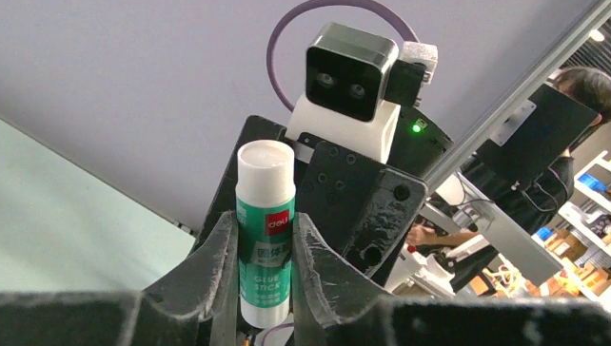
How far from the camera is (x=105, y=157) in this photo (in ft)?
2.819

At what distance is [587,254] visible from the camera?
387.9 centimetres

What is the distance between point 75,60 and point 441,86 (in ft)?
2.374

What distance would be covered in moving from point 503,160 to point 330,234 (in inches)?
34.40

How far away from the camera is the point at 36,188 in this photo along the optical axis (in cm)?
67.5

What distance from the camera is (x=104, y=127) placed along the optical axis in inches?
32.75

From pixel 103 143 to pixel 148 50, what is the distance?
229mm

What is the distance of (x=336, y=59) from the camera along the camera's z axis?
20.8cm

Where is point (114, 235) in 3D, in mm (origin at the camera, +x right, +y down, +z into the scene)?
(-346, 113, 714)

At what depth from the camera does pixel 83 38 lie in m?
0.759

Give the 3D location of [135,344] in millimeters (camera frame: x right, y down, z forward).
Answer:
(-14, 14, 32)

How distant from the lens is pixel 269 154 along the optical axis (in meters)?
0.120

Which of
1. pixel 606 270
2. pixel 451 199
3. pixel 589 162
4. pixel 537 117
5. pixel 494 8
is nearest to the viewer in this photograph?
pixel 494 8

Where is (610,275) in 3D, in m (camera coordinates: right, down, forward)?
(2.567, 0.866, 3.646)

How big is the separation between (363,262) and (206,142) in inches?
27.52

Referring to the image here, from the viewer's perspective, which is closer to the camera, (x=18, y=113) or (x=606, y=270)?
(x=18, y=113)

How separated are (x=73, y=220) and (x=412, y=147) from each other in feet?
2.054

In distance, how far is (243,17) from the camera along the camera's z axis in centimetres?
75.4

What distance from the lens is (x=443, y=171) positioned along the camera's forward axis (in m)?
0.875

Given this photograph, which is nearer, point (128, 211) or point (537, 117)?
point (128, 211)

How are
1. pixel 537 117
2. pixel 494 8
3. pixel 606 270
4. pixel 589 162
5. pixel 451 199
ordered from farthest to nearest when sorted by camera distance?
pixel 589 162 → pixel 606 270 → pixel 451 199 → pixel 537 117 → pixel 494 8

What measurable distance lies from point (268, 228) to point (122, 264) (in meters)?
0.643
